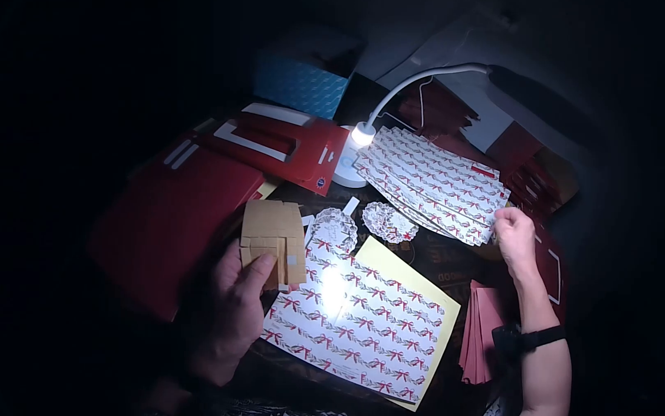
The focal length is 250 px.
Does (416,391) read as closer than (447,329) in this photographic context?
Yes

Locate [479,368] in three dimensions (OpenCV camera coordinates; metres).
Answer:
(0.237, 0.264, 0.299)

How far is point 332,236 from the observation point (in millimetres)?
395

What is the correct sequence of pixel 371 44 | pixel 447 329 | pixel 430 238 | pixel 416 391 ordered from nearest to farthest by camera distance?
pixel 416 391 → pixel 447 329 → pixel 430 238 → pixel 371 44

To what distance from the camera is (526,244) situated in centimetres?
28.2

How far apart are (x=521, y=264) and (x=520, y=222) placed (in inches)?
2.65

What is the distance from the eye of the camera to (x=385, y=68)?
709 mm

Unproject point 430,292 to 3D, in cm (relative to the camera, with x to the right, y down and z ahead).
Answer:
(16.4, 14.2, 38.7)

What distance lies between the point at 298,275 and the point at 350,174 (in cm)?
23.7

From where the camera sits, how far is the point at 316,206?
1.373 ft

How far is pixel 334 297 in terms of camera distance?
34.1cm

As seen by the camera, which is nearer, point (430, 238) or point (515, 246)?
point (515, 246)

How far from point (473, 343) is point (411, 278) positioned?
16.9 cm

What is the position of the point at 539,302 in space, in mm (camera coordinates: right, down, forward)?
(271, 124, 232)

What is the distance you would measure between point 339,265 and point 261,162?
200 millimetres

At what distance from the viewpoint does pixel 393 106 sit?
2.182 feet

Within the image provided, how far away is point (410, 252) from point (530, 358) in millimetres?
278

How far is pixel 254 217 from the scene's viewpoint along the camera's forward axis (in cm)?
28.8

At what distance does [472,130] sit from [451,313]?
0.607 m

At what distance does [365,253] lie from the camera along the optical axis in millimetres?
395

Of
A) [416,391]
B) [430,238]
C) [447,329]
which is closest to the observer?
[416,391]

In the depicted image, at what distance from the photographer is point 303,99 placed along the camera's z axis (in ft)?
1.704
